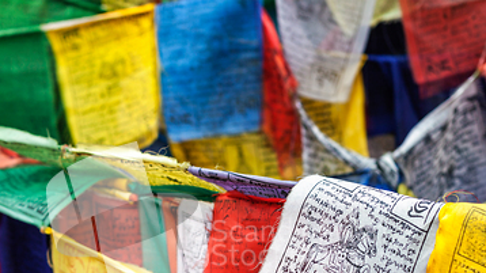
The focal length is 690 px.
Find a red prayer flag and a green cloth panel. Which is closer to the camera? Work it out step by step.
Red prayer flag: at (280, 103), depth ≈ 126.2 cm
Green cloth panel: at (29, 188), depth ≈ 91.8 cm
Comparison: 91.8 < 126.2
Closer: green cloth panel
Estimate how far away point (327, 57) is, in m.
1.220
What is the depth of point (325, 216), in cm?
66.9
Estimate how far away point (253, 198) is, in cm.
72.8
